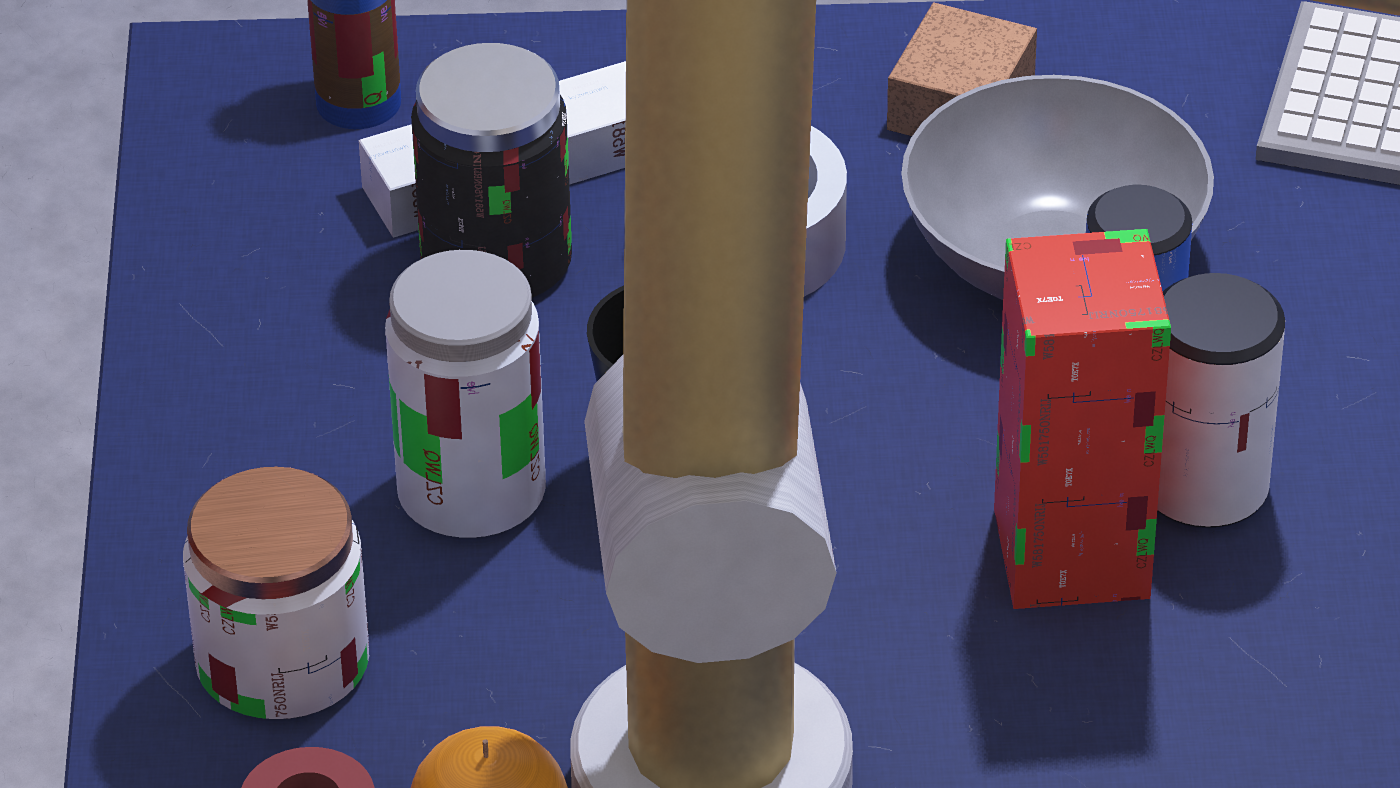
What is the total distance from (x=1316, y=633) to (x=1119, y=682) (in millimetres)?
105

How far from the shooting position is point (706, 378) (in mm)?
2137

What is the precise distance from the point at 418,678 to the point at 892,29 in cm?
56.0

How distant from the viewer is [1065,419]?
2.374 metres

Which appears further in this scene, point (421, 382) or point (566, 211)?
point (566, 211)

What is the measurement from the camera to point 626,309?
2.146 metres

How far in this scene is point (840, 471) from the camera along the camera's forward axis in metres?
2.535

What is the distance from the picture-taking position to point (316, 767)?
236.4cm

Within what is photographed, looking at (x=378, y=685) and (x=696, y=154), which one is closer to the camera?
(x=696, y=154)

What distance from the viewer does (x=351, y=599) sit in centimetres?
238.2

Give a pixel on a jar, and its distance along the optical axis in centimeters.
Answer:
(466,394), 242.6 centimeters

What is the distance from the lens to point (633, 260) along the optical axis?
211.9 cm

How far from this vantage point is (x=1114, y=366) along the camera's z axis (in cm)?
235.2

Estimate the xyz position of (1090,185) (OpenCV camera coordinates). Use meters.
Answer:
(0.212, -0.113, 2.678)

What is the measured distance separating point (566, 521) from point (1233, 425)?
13.48 inches

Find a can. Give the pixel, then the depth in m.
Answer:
[1219, 399], 2.435 m

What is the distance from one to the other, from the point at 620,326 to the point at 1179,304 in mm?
286

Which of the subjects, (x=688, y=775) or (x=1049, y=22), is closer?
(x=688, y=775)

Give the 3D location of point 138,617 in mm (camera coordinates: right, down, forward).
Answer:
(-281, 112, 2464)
